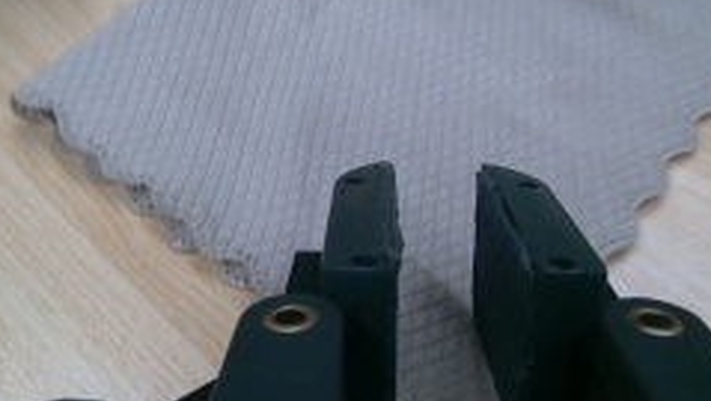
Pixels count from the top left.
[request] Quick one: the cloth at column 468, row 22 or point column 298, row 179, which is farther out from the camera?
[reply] the cloth at column 468, row 22
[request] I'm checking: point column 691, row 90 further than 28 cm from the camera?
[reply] no
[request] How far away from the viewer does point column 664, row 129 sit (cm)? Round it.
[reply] 13 cm
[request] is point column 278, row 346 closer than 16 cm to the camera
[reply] yes
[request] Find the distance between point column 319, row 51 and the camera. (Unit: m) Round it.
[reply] 0.16 m
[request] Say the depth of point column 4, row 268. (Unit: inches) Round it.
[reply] 5 in
